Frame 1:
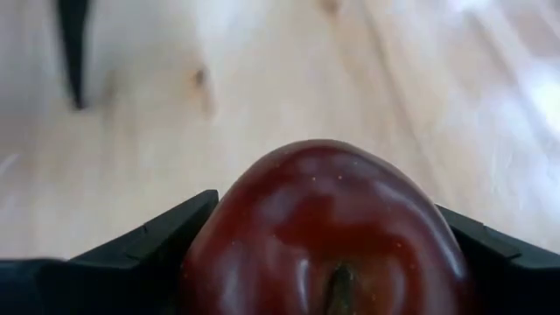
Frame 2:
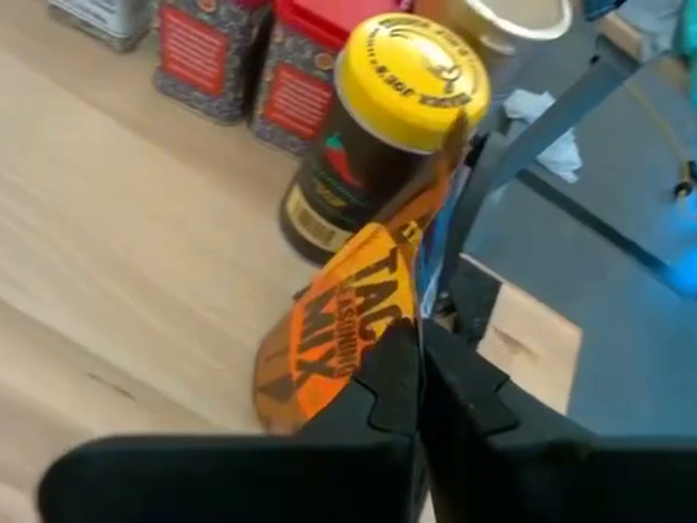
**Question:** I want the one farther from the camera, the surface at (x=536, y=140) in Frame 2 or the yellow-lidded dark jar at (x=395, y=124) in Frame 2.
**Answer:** the surface at (x=536, y=140) in Frame 2

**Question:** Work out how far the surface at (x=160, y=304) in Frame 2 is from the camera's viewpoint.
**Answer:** 20.4 centimetres

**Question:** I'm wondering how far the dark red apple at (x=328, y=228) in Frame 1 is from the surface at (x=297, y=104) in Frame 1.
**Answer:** 12.2 centimetres

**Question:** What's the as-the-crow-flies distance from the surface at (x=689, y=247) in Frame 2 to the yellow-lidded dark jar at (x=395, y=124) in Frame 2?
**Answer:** 228.4 centimetres

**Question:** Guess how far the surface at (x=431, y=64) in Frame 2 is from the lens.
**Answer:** 14.4 centimetres

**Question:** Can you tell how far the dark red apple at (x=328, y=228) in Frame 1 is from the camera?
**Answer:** 6.2 centimetres

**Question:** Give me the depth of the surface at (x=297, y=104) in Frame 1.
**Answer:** 17.5 centimetres

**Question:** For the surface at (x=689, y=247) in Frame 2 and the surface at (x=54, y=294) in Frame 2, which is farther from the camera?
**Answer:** the surface at (x=689, y=247) in Frame 2

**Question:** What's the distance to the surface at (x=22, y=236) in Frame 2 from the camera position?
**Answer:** 19.5 centimetres

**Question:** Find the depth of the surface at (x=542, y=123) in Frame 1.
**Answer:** 20.7 centimetres

